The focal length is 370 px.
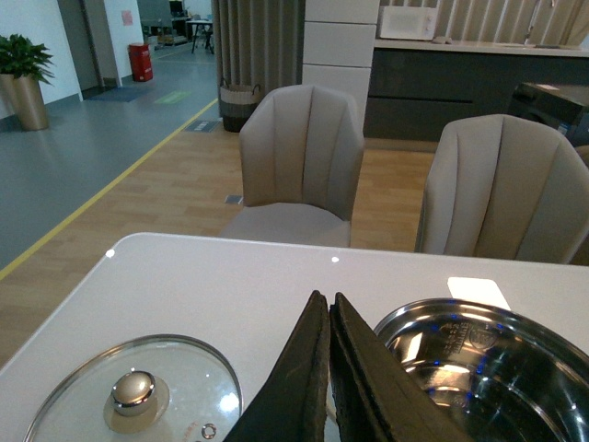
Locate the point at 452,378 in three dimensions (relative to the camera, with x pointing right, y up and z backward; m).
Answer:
(0.178, -0.170, -0.409)

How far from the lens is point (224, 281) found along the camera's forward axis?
2.208 feet

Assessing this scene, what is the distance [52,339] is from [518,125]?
4.074ft

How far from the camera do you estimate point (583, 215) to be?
0.954m

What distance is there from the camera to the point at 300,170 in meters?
1.523

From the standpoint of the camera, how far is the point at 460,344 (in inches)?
16.06

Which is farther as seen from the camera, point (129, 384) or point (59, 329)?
point (59, 329)

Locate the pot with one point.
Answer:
[488, 369]

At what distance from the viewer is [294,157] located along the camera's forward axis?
58.91 inches

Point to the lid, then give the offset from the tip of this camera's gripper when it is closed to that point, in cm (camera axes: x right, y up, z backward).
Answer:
[139, 397], offset (-17.5, -16.2, -29.1)

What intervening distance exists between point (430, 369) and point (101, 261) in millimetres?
614

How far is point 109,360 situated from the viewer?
19.93 inches

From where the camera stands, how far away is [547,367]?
371 mm

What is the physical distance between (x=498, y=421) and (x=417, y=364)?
0.320 feet

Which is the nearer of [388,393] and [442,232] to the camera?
[388,393]

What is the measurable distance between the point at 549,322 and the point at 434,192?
1.713 feet

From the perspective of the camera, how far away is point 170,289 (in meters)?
0.650

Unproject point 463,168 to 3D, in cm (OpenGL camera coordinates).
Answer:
(50.7, 17.2, -109.0)

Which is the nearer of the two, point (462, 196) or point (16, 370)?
point (16, 370)
